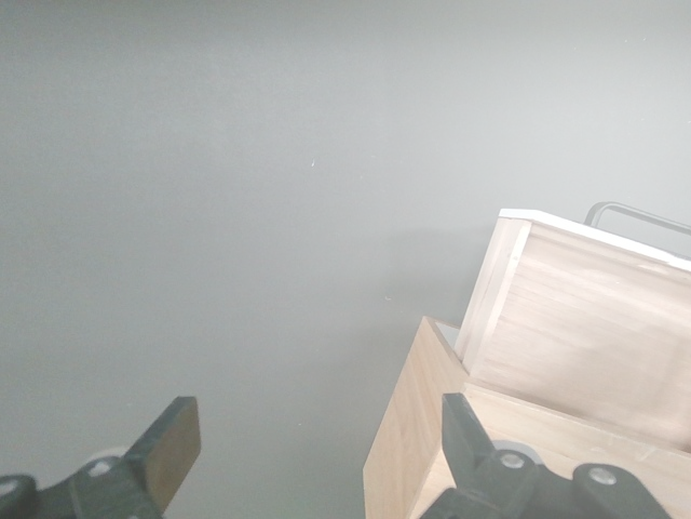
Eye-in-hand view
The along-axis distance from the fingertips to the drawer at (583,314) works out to 11 inches.
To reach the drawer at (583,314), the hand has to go right.
